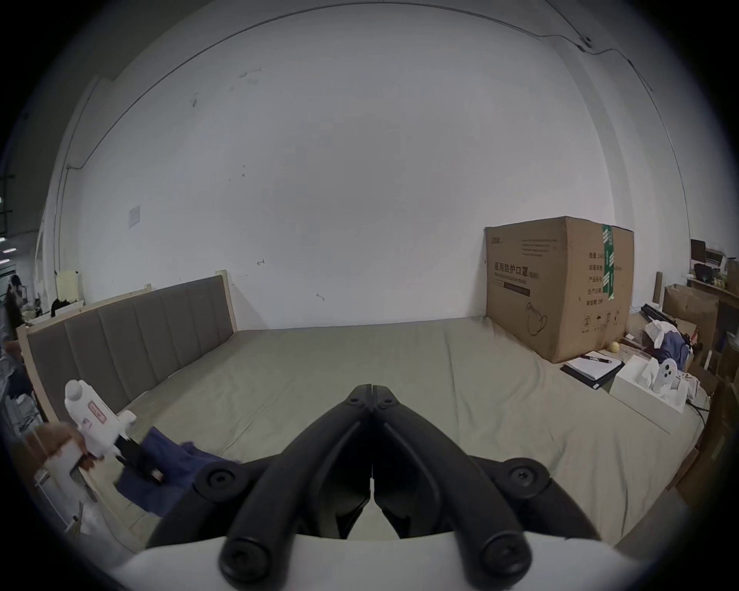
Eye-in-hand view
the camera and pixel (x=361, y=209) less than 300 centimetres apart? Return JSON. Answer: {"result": true}
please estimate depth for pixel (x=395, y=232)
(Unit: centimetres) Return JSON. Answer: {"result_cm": 109.5}
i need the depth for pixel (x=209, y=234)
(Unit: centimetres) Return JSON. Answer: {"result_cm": 111.4}
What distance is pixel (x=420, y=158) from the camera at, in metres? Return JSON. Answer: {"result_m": 1.002}
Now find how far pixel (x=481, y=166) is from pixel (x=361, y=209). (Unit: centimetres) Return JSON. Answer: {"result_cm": 72.9}
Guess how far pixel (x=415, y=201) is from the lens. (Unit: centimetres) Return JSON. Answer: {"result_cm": 105.7}
